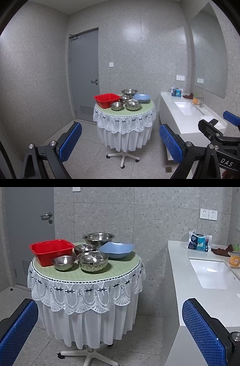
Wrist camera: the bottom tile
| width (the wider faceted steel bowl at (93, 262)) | 16.3 centimeters. |
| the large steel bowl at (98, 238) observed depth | 144.6 centimeters. |
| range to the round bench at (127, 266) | 108.1 centimeters. |
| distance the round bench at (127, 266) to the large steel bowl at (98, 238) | 45.8 centimeters. |
